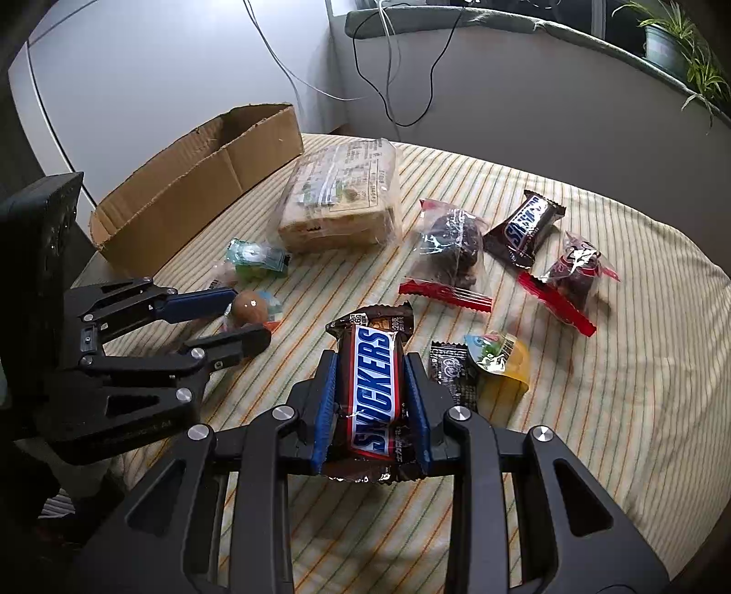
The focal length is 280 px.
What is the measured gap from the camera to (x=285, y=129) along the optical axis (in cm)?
26.8

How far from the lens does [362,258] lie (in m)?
0.194

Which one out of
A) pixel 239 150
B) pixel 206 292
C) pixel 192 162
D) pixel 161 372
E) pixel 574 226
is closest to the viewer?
pixel 161 372

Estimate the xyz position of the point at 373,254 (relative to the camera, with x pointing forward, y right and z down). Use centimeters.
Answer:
(19.6, 0.4, -2.4)

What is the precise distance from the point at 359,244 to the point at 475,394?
4.83 inches

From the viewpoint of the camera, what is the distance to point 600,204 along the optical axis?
198 mm

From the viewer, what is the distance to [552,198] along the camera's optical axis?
0.687 feet

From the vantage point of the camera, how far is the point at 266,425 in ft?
0.233

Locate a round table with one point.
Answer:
(594, 433)

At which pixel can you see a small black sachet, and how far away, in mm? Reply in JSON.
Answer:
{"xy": [452, 376], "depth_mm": 131}

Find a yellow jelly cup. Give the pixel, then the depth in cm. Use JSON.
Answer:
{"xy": [500, 365], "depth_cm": 11.6}

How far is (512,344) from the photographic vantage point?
0.427ft

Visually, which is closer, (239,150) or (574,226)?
(574,226)

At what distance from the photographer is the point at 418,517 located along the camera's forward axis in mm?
95

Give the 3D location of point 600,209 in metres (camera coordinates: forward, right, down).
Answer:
(0.194, 0.223, -0.075)

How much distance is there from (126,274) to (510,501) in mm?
321

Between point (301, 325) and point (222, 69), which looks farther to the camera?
point (222, 69)

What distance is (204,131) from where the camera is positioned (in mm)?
321

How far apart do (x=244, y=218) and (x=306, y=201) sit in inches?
3.57

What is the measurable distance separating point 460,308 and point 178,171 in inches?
15.91
